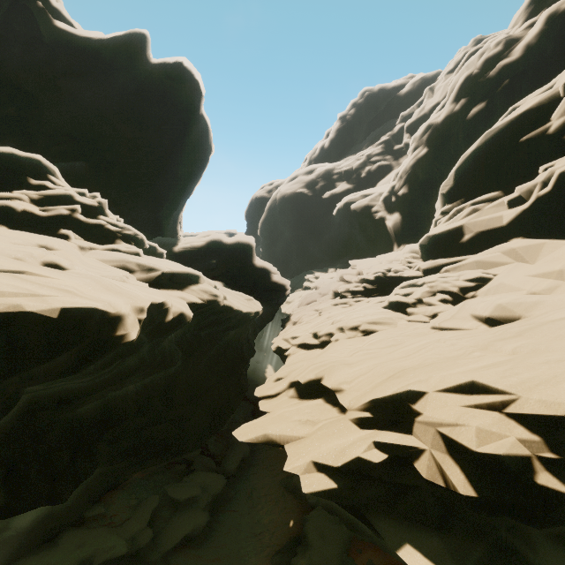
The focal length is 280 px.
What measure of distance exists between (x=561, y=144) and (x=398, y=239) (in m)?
22.4

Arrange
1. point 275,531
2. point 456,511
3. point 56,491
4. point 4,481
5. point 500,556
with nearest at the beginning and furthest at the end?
point 500,556
point 456,511
point 4,481
point 56,491
point 275,531

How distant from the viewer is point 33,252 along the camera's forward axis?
245 inches

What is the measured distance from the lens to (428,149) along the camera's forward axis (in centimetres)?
3519

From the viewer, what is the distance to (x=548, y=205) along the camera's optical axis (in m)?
11.9

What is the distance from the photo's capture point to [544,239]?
456 inches

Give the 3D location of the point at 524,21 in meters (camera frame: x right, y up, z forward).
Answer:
(26.50, 28.53, 30.89)

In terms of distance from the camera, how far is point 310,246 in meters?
61.6

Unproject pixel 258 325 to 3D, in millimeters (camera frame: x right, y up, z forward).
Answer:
(-1826, -3221, 21250)

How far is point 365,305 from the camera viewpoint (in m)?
16.8

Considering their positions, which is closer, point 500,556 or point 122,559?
point 500,556

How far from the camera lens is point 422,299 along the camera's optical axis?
13.4m

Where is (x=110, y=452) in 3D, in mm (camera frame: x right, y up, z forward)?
(-7422, -7346, 12211)

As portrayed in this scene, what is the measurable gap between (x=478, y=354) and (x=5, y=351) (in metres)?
8.30

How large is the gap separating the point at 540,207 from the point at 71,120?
39960 millimetres

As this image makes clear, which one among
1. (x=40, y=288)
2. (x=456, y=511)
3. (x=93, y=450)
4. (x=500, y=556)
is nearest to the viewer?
(x=500, y=556)

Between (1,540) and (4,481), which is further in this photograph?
(1,540)

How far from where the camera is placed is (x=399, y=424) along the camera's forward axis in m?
4.68

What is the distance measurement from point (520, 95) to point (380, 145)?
36.4 meters

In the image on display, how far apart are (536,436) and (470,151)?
65.3 ft

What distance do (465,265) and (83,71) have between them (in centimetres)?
3873

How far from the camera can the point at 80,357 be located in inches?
197

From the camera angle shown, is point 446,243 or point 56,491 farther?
point 446,243
